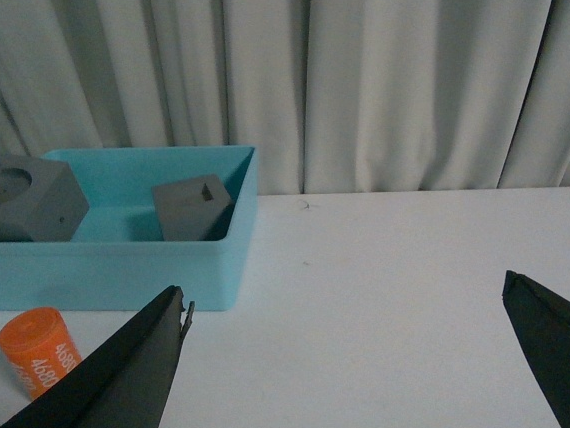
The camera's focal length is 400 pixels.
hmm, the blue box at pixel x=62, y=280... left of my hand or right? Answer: Left, as far as I can tell.
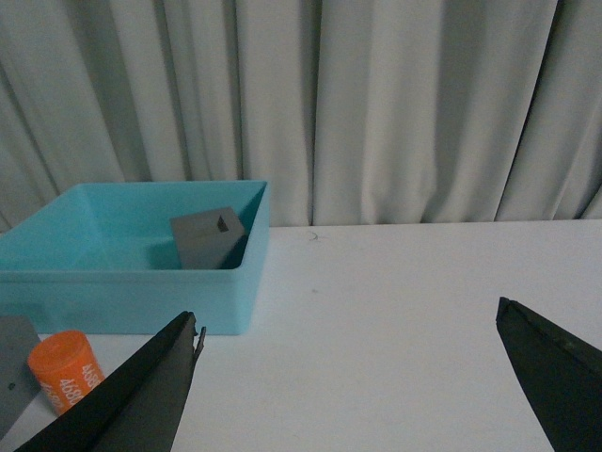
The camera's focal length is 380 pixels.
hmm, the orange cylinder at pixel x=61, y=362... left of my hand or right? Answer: Left, as far as I can tell.
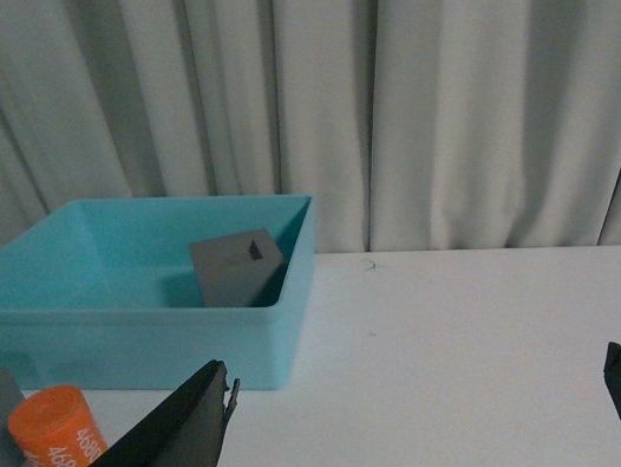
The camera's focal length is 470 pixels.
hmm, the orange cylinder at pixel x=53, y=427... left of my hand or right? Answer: Left, as far as I can tell.
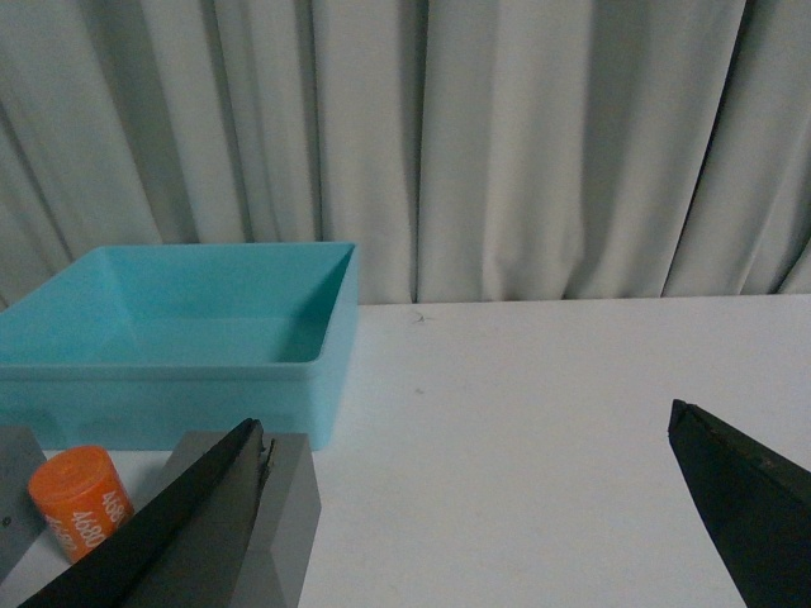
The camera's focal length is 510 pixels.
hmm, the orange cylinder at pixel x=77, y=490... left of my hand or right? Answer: Left, as far as I can tell.
